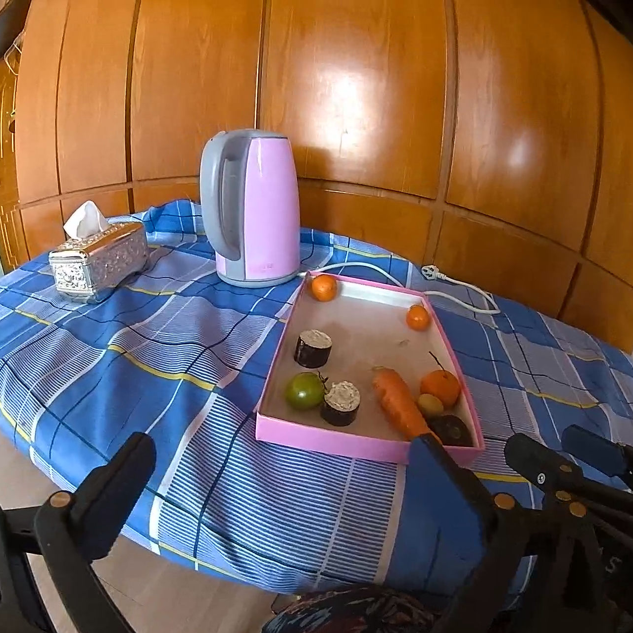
Would a sleeve tailored to the green fruit at 304,392 be too loose on the pink kettle?
no
Would a sticker reading 'bigger of the pair' be misplaced if it went on the green fruit at 304,392 rather than the pink kettle?
yes
If a person has spotted the carrot, is looking rightward in the picture the right advice for finding the pink kettle?
no
If the carrot were turned to face the pink kettle, would it be facing to the right or left in the photo?
left
